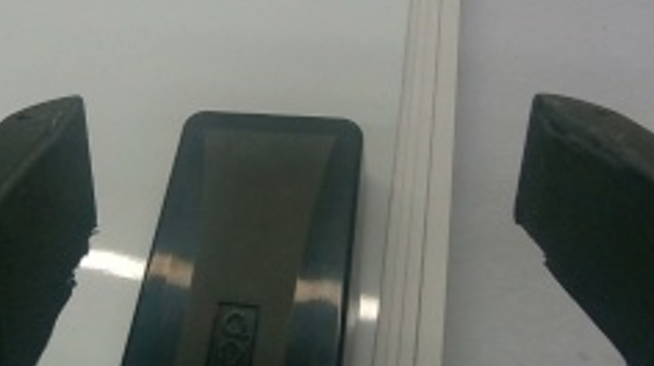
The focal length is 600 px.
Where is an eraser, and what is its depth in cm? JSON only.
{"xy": [250, 292], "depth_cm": 13.7}
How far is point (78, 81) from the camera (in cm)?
21.5
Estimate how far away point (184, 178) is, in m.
0.155
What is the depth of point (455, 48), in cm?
19.7
